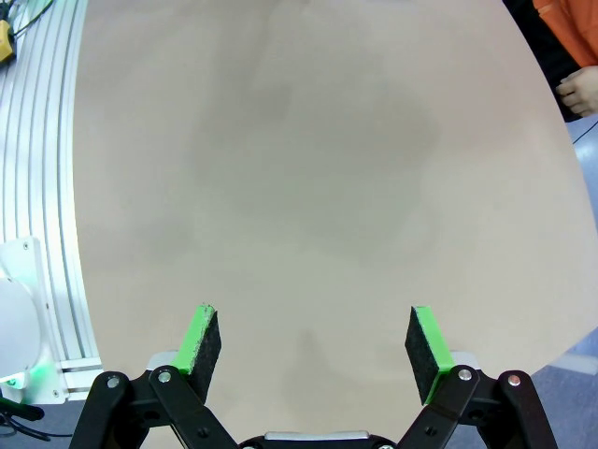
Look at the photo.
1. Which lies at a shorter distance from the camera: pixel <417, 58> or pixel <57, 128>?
pixel <417, 58>
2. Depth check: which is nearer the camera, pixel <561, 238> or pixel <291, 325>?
pixel <291, 325>
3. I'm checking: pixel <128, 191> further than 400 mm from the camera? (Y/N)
N
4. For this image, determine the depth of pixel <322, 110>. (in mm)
308 mm
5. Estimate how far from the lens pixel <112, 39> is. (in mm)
293 mm
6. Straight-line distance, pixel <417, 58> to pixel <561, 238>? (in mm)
279 mm
